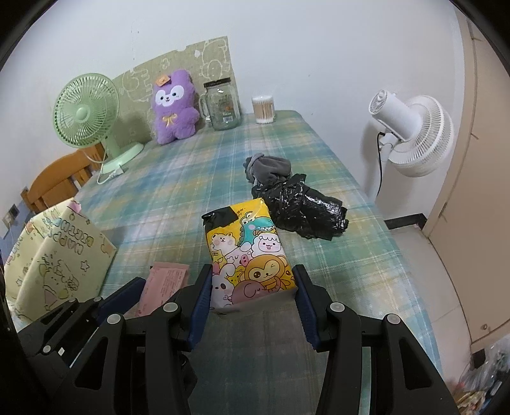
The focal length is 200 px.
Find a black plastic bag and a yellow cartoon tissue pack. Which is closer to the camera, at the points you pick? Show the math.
Black plastic bag: pixel (303, 210), depth: about 18.1 cm
Yellow cartoon tissue pack: pixel (247, 252), depth: about 11.4 cm
Comparison: 11.4 < 18.1
Answer: yellow cartoon tissue pack
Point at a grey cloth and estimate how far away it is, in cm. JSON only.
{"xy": [267, 168], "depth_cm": 23.3}
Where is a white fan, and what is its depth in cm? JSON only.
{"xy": [411, 134], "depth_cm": 38.9}
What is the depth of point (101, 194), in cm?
36.7
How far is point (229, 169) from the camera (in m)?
0.315
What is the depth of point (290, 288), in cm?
9.7
